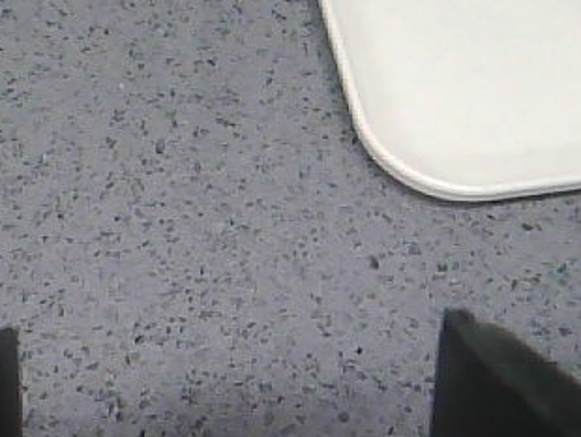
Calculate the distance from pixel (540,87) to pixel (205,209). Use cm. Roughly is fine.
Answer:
about 12 centimeters
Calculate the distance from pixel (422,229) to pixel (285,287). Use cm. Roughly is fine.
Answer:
about 5 centimeters
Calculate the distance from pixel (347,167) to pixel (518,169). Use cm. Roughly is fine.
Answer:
about 5 centimeters
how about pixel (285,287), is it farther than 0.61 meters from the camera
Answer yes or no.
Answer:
no
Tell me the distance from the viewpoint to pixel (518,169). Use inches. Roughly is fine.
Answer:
about 12 inches
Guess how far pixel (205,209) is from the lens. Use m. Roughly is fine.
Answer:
about 0.28 meters
